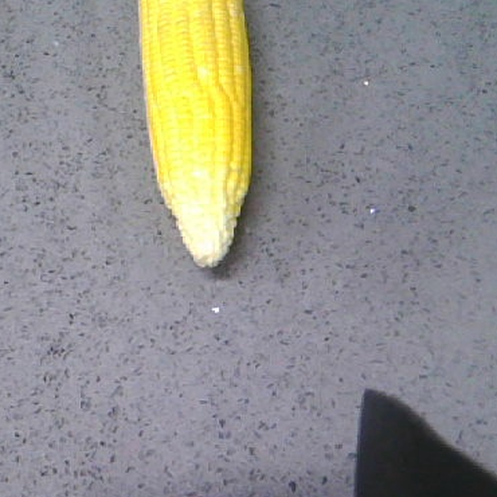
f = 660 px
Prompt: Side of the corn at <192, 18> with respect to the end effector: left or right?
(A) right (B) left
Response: A

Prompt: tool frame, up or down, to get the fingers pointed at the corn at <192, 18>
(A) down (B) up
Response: B

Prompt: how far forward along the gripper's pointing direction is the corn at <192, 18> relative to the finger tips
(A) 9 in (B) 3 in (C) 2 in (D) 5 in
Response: A

